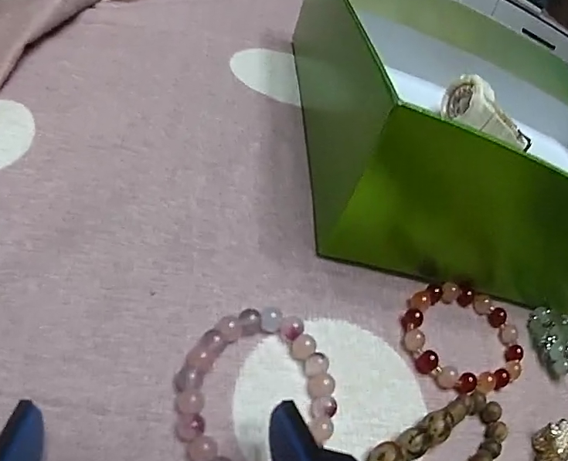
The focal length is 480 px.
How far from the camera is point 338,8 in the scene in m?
0.210

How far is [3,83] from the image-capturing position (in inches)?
8.22

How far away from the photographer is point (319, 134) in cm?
21.8

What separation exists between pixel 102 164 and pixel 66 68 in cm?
8.6

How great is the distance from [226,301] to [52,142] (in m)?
0.106

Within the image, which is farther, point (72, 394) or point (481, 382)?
point (481, 382)

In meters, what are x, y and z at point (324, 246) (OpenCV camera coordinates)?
(0.016, 0.006, 0.186)

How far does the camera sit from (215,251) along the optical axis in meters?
0.176

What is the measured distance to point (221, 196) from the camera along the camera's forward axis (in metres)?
0.196

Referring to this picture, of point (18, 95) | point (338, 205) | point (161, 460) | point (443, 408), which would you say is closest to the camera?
point (161, 460)

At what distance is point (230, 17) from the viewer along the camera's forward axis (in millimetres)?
331

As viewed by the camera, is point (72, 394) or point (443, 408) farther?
point (443, 408)

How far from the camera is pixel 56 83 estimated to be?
0.219m

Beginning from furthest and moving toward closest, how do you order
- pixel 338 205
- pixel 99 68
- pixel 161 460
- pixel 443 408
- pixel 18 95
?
pixel 99 68 → pixel 18 95 → pixel 338 205 → pixel 443 408 → pixel 161 460

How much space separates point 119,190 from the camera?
7.13 inches

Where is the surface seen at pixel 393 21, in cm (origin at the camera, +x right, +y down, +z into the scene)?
(8.7, -15.0, 31.6)

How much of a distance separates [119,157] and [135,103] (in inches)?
1.73

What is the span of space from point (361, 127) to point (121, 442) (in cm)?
12.9

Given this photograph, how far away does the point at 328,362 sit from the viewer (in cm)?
15.3

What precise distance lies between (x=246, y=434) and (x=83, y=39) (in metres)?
0.245

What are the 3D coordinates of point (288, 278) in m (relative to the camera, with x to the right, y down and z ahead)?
(0.002, 0.018, 0.178)

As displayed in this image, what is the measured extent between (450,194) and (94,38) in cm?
22.4

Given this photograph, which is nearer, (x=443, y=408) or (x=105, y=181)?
(x=443, y=408)
